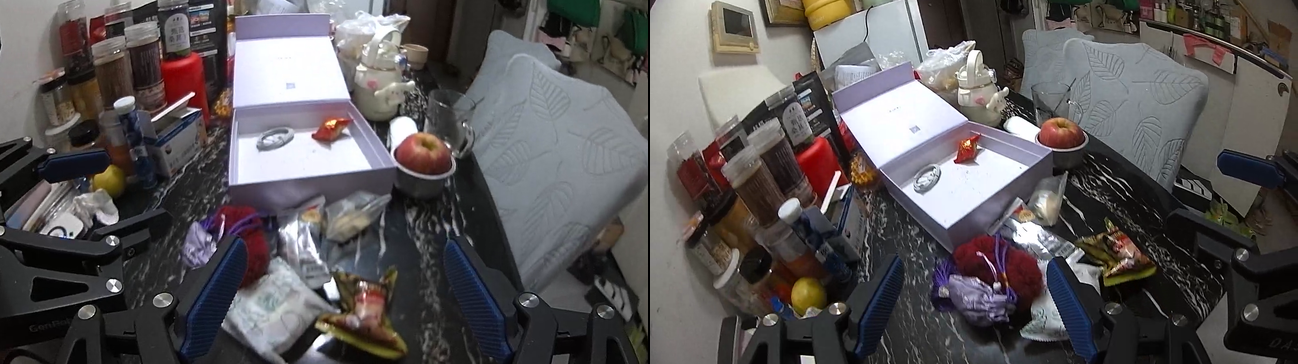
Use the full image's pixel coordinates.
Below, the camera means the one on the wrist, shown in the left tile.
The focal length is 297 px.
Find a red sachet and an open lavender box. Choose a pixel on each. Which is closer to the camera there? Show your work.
Red sachet: at (331, 128), depth ~ 52.0 cm
Open lavender box: at (304, 184), depth ~ 36.5 cm
Depths: 36.5 < 52.0
Closer to the camera: open lavender box
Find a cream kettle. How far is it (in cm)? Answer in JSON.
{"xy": [381, 79], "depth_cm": 55.4}
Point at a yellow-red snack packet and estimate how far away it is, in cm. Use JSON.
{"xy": [366, 315], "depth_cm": 22.0}
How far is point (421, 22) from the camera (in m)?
3.659
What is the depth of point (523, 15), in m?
1.755
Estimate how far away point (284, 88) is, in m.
0.547
